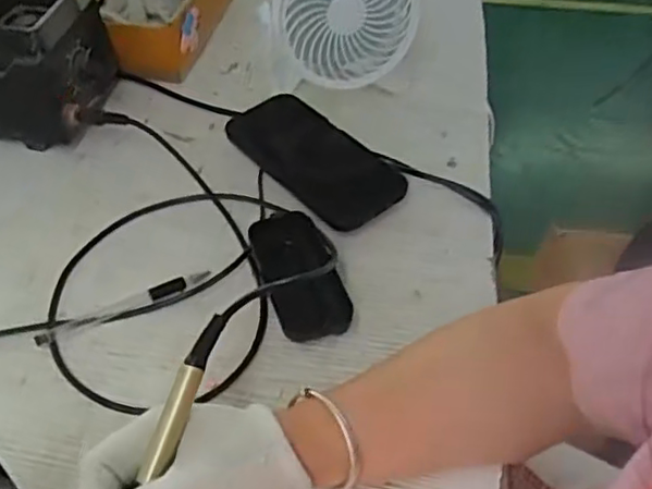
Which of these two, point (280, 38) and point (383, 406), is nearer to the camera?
point (383, 406)

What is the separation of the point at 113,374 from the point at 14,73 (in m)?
0.26

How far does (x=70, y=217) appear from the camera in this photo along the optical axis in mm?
551

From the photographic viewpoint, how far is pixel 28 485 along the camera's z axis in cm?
40.7

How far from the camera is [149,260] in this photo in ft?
1.69

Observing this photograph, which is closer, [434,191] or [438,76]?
[434,191]

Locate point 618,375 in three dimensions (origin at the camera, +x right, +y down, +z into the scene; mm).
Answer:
(171, 76, 413)

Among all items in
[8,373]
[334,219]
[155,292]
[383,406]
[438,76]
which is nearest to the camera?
[383,406]

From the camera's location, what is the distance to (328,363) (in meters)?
0.48

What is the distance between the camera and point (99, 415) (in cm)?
44.0

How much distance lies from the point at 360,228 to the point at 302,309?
0.11 metres

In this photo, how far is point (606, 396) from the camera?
1.354 feet

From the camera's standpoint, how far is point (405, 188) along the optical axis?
576 mm

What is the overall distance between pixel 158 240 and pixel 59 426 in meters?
0.16

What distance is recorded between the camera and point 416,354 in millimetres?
430

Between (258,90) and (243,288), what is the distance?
0.776ft

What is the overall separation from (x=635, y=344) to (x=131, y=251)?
0.35 m

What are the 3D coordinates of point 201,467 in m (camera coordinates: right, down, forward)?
(-0.062, 0.111, 0.340)

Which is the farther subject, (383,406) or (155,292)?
(155,292)

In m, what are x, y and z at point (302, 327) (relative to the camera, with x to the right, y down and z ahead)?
(-0.017, 0.056, 0.467)

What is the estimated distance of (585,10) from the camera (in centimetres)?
225.2

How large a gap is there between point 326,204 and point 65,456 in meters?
0.27

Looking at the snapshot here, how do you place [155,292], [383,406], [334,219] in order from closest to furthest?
[383,406]
[155,292]
[334,219]
